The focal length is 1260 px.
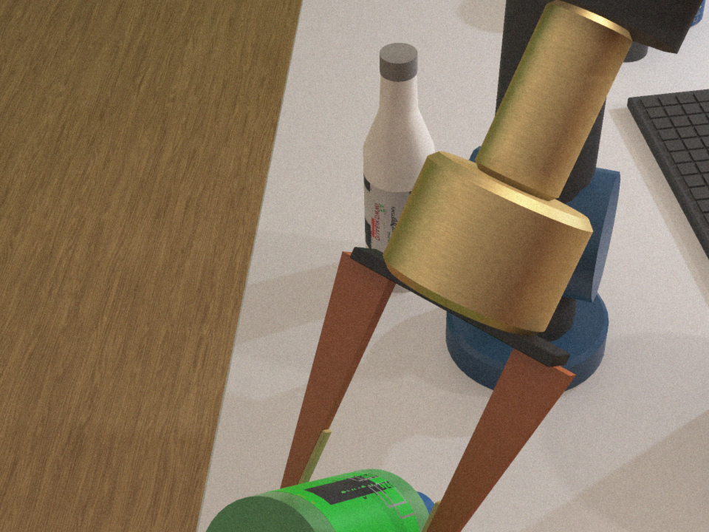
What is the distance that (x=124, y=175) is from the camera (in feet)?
9.196

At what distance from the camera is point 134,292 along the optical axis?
252.0 cm

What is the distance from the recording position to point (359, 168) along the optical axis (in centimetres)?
126.2

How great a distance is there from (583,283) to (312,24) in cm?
63.6

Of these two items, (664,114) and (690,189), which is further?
(664,114)

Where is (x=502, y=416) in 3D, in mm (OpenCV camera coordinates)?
(65, 66, 554)

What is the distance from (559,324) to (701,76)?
1.573 feet

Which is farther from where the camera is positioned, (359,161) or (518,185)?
(359,161)

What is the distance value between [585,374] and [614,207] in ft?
0.460

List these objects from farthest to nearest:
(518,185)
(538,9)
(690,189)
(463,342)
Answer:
1. (690,189)
2. (463,342)
3. (538,9)
4. (518,185)

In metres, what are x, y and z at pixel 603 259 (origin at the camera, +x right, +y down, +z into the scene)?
(0.197, -0.005, 0.998)

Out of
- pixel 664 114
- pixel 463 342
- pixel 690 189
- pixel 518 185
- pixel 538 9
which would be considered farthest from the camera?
pixel 664 114

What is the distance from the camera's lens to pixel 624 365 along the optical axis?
3.458 ft

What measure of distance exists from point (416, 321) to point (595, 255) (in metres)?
0.217

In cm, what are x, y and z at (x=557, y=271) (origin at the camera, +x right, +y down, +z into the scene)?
(8.6, 0.2, 53.8)

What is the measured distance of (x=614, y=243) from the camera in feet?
3.832

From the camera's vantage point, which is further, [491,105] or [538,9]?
[491,105]

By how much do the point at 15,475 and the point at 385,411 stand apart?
4.375ft

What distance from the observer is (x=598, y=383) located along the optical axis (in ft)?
3.410

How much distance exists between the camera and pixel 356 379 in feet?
3.444

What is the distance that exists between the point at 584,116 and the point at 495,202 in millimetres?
57

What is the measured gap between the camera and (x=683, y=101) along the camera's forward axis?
4.277ft

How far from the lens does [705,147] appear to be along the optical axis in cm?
124.8
